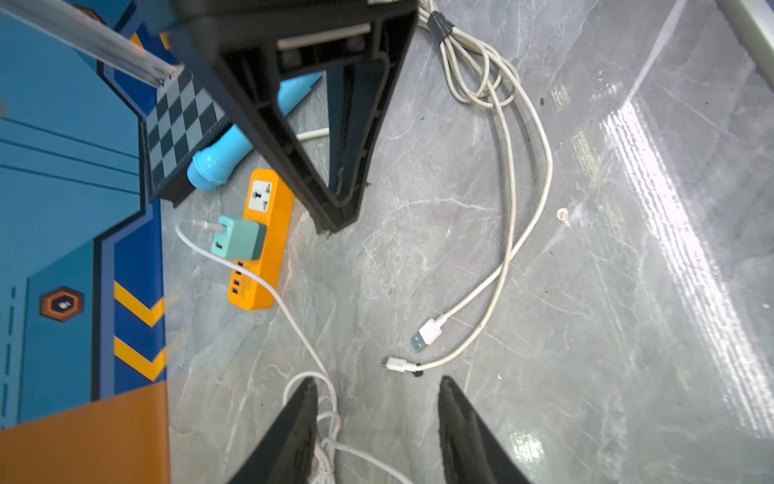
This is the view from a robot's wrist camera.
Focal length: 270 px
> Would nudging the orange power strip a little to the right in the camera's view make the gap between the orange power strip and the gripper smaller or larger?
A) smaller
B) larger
A)
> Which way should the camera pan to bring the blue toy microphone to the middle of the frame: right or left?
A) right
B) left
B)
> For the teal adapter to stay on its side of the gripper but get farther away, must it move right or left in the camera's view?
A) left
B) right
A)
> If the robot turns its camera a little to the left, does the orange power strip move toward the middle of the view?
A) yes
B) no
A)
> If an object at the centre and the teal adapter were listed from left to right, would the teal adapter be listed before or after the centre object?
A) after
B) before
B)
